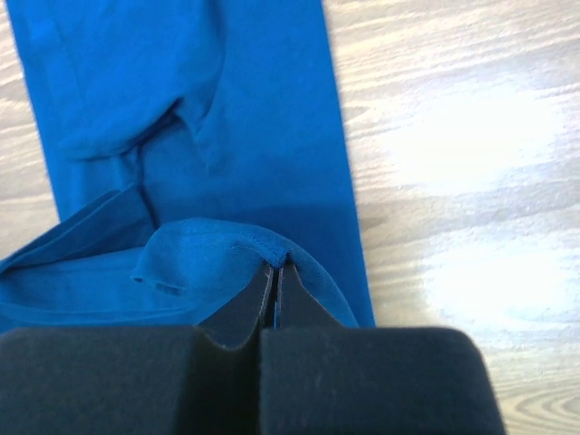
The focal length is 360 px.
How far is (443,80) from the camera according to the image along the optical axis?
0.703 ft

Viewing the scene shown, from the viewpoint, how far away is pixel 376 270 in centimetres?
23.8

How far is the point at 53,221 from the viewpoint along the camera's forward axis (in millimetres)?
293

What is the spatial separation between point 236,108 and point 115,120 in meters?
0.083

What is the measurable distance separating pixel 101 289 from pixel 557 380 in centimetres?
28.2

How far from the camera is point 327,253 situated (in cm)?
23.8

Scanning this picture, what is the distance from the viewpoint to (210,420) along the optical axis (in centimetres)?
4.7

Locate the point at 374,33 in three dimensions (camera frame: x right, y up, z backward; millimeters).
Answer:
(51, 116, -220)

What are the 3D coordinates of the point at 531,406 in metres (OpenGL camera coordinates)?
(0.154, -0.121, -0.227)

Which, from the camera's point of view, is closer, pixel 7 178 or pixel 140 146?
pixel 140 146

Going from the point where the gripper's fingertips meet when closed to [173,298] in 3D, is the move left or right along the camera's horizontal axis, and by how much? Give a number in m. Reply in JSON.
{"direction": "left", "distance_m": 0.052}

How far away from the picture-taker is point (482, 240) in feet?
0.725

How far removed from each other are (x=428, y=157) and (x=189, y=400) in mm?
215

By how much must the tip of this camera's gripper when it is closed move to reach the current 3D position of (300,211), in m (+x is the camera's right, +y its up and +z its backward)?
(0.011, 0.025, -0.090)

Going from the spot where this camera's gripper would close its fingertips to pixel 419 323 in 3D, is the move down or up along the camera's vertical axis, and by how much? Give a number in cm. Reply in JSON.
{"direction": "down", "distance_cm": 5.0}

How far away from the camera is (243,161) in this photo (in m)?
0.240

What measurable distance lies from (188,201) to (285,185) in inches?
2.83

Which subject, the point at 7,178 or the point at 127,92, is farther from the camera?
the point at 7,178

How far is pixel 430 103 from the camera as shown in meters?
0.218

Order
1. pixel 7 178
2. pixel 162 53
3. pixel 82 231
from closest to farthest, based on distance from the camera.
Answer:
1. pixel 82 231
2. pixel 162 53
3. pixel 7 178

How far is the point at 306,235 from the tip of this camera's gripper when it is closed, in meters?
0.093

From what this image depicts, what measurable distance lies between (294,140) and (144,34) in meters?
0.131

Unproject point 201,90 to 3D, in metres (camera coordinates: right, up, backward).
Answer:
(-0.058, 0.083, -0.227)

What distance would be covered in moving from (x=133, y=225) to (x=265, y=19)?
16.4 centimetres

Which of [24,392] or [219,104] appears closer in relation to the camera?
[24,392]

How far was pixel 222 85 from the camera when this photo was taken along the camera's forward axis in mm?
232

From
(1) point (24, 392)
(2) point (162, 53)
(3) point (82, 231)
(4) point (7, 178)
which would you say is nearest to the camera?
(1) point (24, 392)
